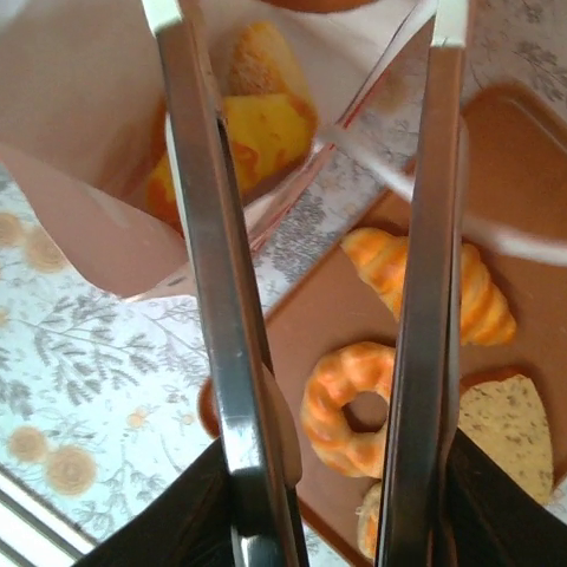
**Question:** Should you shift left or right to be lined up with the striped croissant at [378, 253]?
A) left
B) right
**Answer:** B)

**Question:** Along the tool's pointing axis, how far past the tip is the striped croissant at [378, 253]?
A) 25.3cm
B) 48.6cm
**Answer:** A)

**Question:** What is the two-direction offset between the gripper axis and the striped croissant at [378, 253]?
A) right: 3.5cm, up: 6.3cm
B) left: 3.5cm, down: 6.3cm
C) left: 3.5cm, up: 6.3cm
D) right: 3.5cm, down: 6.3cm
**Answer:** D)

